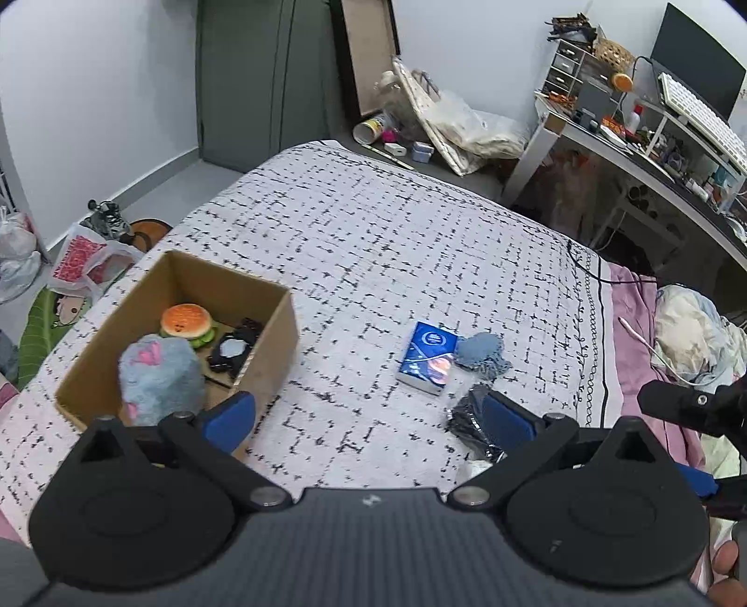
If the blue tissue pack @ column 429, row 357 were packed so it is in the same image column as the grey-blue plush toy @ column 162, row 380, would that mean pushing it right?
no
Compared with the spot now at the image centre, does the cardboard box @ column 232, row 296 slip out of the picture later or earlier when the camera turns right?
earlier
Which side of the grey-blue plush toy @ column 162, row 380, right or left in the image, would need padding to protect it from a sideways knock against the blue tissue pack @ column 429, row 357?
right
